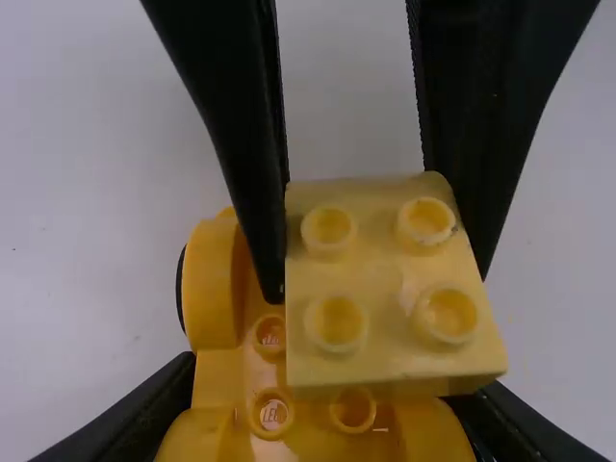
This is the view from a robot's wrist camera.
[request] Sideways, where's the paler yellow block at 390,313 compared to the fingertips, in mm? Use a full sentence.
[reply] The horizontal offset in the image from the tool tip to the paler yellow block at 390,313 is 11 millimeters right.
